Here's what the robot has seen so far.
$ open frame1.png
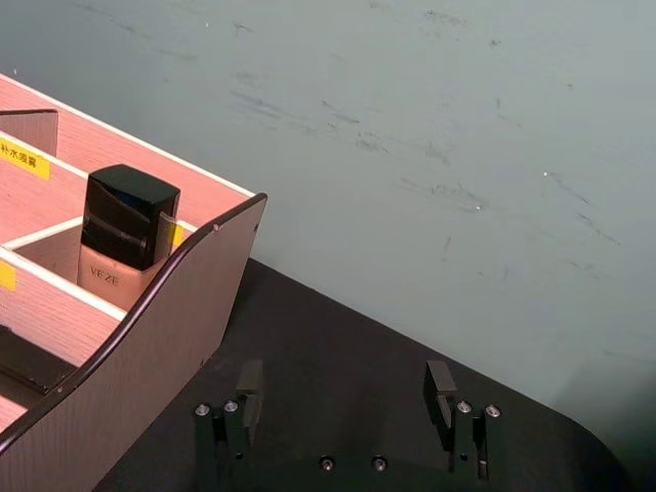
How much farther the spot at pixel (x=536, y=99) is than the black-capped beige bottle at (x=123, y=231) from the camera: 14 cm.
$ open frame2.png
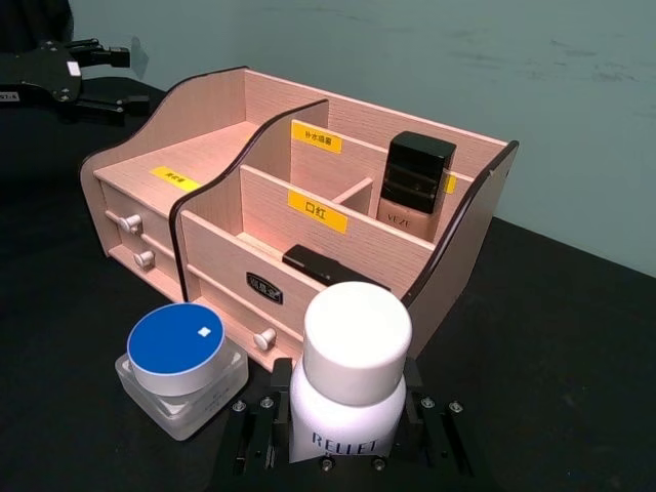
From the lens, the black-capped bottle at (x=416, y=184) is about 25 cm away.
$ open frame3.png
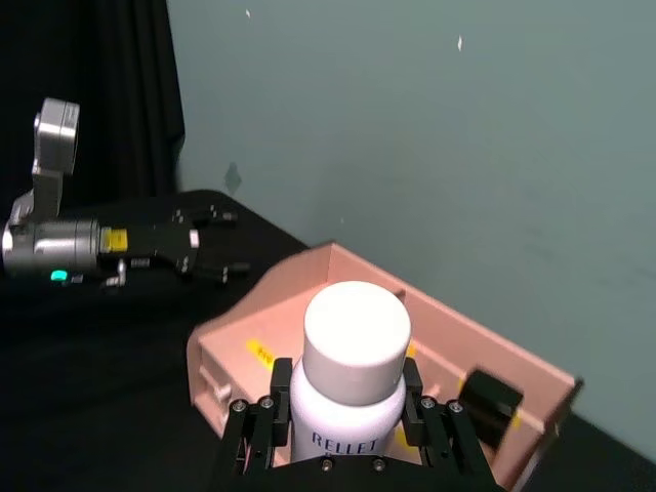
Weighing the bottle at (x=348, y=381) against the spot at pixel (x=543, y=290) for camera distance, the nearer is the bottle at (x=348, y=381).
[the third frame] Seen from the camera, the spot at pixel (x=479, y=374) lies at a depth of 29 cm.
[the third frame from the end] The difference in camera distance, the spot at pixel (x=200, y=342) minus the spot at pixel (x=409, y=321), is -17 cm.
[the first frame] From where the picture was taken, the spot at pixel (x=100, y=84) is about 45 cm away.
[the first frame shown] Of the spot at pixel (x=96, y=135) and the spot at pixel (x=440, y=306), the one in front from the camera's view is the spot at pixel (x=96, y=135).
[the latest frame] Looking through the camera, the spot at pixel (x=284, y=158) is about 75 cm away.
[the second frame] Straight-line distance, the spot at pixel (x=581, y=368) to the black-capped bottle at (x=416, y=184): 19 cm.
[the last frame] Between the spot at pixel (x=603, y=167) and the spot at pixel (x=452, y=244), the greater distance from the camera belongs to the spot at pixel (x=452, y=244).
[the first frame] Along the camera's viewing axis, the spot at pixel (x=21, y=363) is 19 cm out.
